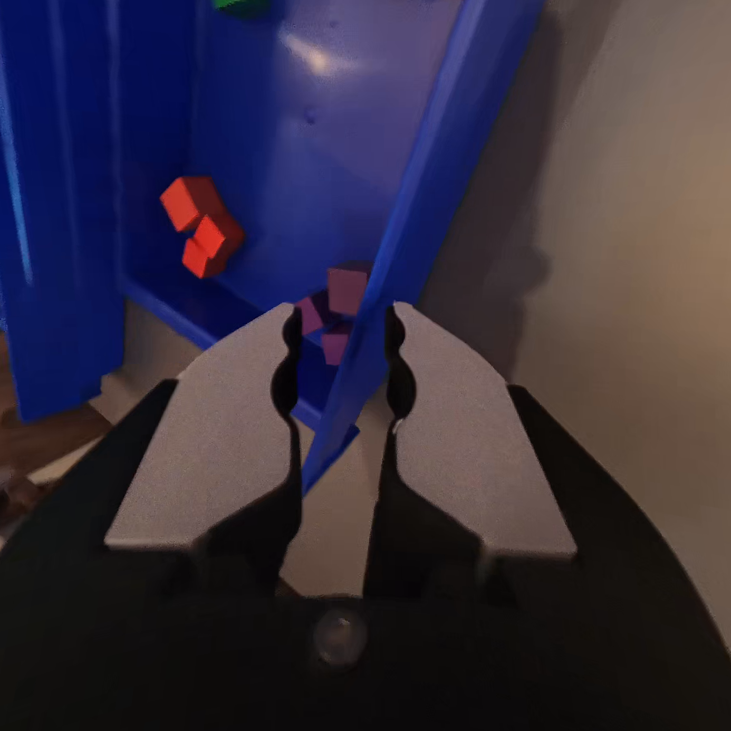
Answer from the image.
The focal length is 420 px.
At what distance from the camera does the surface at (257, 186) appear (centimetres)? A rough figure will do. 25 cm
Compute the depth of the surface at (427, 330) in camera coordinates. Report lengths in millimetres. 113 mm
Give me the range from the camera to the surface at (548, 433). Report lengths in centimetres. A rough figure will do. 8 cm
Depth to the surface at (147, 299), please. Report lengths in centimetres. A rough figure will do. 28 cm
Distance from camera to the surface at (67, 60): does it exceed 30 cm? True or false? False
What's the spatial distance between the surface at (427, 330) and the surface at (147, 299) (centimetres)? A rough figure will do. 23 cm
